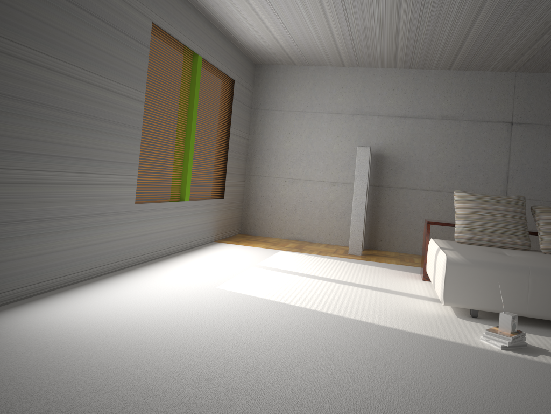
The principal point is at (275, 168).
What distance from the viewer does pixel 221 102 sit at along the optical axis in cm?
790

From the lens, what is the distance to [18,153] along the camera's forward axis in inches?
133

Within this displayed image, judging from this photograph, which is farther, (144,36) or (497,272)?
(144,36)

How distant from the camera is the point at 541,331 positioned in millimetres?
3926

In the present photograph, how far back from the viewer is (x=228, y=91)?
7.72m

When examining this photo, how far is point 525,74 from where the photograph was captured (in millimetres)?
7749

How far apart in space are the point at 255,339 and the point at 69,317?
1278mm

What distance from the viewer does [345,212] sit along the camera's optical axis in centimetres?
833

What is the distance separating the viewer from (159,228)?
5.57 m

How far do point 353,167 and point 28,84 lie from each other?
19.2ft

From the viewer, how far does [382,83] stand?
8.27 m

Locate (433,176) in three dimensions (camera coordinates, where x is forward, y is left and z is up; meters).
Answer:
(8.01, -2.67, -0.13)

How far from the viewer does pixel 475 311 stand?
13.6 feet

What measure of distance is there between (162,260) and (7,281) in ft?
7.37

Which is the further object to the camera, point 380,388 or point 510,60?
point 510,60

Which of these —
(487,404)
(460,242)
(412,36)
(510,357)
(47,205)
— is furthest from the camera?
(412,36)

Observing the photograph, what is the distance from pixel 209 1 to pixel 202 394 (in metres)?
4.75

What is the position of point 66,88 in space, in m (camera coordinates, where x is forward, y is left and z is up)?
(3.81, 1.67, 0.65)

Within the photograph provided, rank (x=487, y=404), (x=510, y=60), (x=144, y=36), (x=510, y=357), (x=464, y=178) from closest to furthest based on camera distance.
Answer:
(x=487, y=404)
(x=510, y=357)
(x=144, y=36)
(x=510, y=60)
(x=464, y=178)

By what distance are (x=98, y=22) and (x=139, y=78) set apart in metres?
0.81

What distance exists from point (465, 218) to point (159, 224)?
3533mm

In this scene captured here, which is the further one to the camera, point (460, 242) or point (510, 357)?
point (460, 242)

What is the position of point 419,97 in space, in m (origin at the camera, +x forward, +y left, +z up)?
(8.12, -2.47, 1.22)
